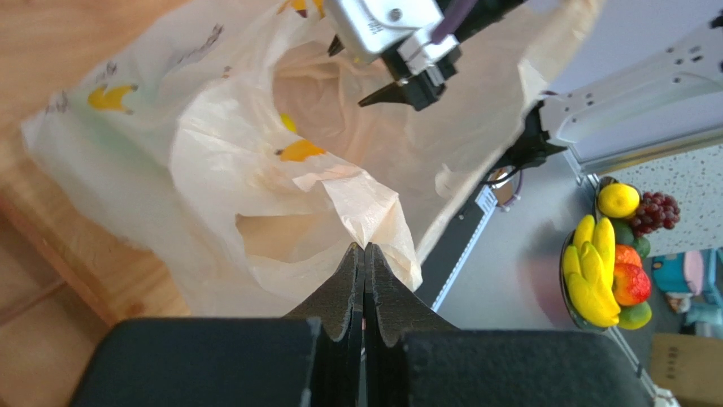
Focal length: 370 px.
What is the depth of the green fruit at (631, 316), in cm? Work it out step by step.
Actual span ≈ 6.4 cm
Edges: (619, 320), (651, 312)
Apparent span = sqrt((651 - 619)^2 + (320 - 312)^2) = 33 px
Distance from the camera = focal length * actual span / apparent span = 370 * 6.4 / 33 = 71.8 cm
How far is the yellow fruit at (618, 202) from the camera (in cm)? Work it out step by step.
Actual span ≈ 7.8 cm
Edges: (618, 183), (618, 217)
Apparent span = 217 - 183 = 34 px
Distance from the camera = focal length * actual span / apparent span = 370 * 7.8 / 34 = 84.9 cm
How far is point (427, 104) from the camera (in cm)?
23.6
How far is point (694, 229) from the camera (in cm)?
213.0
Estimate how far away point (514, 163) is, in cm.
56.9
